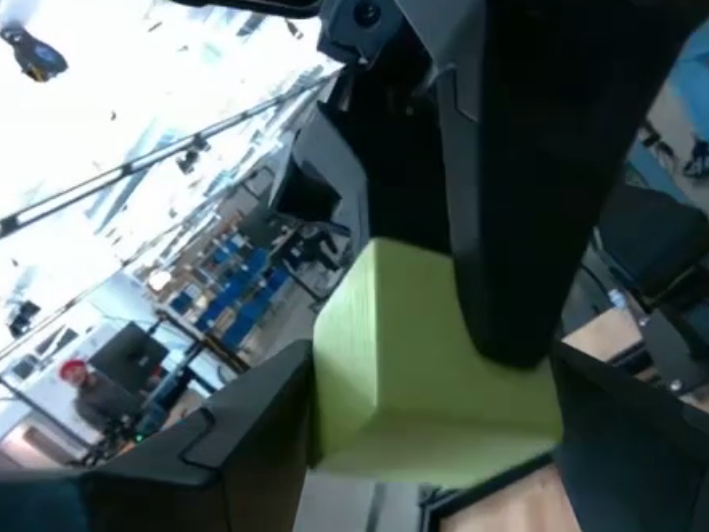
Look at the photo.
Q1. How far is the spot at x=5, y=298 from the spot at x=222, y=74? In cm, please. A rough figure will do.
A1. Around 291 centimeters

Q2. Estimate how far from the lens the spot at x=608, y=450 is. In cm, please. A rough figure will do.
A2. Around 8 centimeters

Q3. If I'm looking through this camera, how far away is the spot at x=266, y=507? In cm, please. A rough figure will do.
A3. Around 7 centimeters

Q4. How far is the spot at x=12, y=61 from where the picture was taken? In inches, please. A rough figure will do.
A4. Around 141 inches

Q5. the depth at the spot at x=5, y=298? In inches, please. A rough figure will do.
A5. Around 180 inches

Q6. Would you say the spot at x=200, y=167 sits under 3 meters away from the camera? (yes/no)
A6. No

